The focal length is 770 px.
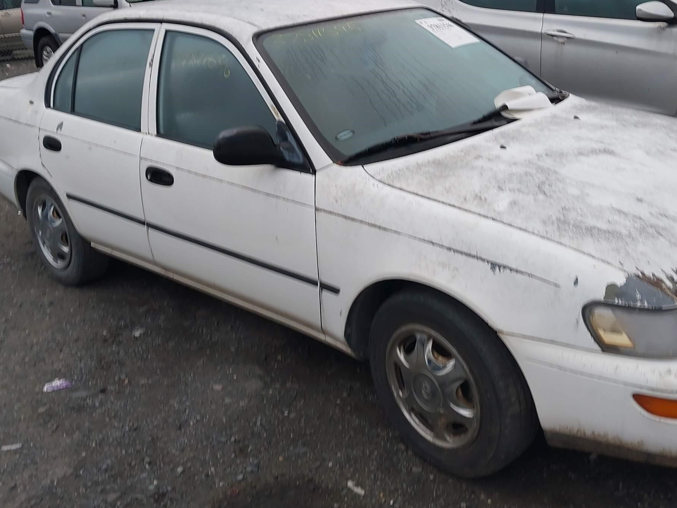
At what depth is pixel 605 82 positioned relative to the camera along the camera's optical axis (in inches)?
243

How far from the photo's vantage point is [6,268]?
5251 mm

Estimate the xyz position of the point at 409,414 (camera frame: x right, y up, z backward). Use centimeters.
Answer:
(27, -60, -293)

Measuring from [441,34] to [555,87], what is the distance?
69cm

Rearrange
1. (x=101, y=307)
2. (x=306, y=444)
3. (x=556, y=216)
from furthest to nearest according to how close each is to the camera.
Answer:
(x=101, y=307), (x=306, y=444), (x=556, y=216)

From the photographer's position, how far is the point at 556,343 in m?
2.34

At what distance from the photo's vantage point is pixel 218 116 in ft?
11.2

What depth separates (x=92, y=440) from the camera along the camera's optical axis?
3326mm

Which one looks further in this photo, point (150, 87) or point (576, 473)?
point (150, 87)

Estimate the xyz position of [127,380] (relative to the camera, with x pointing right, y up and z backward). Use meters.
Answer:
(-1.00, -0.60, -3.77)

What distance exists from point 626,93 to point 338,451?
170 inches

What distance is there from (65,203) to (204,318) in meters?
1.01

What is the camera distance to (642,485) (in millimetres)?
2742

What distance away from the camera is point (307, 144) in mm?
3026

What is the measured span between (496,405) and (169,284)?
2.72 meters

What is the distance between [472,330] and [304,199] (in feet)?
2.83

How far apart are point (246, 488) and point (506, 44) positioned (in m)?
5.10

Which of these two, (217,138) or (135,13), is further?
(135,13)

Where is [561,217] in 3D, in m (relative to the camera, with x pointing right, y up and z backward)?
(0.73, 0.12, -2.48)

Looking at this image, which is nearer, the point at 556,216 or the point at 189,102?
the point at 556,216

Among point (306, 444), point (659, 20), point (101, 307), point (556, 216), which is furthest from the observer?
point (659, 20)

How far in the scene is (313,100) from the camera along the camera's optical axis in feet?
10.4

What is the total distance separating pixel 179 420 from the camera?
3409mm
